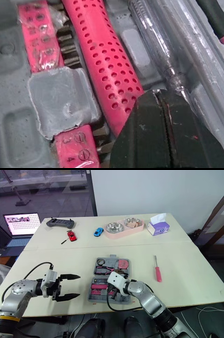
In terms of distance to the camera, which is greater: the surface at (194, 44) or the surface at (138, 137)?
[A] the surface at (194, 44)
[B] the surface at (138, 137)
A
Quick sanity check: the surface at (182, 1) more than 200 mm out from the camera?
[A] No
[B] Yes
A
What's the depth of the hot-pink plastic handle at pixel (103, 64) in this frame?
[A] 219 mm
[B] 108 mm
B
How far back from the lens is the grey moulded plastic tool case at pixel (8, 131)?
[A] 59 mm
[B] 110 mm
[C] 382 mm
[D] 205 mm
B
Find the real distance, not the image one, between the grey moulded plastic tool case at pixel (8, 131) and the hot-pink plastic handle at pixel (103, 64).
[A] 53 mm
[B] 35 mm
A
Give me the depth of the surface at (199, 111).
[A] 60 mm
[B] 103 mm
B
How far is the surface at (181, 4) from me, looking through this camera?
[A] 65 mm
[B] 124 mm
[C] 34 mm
B
